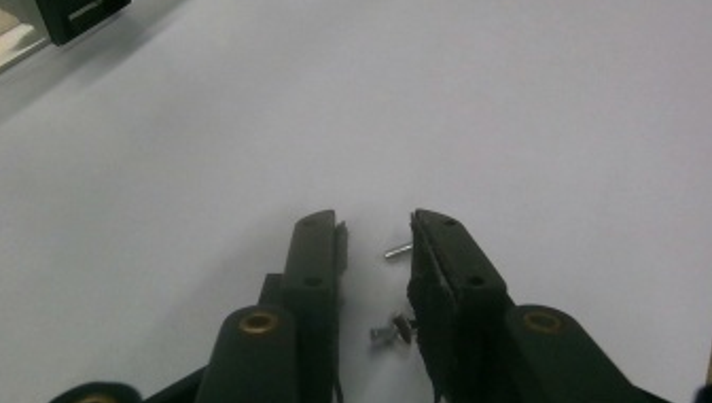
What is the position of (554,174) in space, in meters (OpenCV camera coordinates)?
(0.062, -0.008, 0.148)

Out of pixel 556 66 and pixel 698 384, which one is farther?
pixel 556 66

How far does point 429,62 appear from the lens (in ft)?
0.533

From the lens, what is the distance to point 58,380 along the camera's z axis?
0.090m

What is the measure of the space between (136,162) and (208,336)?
5.1cm

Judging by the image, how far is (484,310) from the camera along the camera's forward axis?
0.236 ft

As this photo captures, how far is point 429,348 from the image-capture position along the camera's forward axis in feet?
0.291

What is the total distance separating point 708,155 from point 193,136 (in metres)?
0.172

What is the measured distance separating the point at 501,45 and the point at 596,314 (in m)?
0.102

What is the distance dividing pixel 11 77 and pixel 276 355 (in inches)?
4.73

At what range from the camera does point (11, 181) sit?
4.31 inches

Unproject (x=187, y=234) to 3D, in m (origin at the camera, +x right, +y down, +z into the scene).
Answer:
(-0.042, 0.008, 0.112)

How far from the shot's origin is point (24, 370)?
3.53 inches

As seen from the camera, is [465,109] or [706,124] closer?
[465,109]

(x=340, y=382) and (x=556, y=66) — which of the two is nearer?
(x=340, y=382)

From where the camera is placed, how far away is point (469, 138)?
0.148 meters

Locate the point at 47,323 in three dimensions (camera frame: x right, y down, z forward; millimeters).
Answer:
(-67, 27, 95)

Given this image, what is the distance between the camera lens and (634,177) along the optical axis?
154mm

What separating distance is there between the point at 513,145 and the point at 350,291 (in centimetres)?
7.5

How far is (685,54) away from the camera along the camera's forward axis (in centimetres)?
19.6

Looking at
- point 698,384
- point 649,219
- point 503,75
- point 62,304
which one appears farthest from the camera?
point 503,75

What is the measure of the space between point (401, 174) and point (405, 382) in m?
0.058

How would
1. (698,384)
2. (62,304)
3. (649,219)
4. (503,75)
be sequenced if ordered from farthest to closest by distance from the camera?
(503,75), (649,219), (698,384), (62,304)
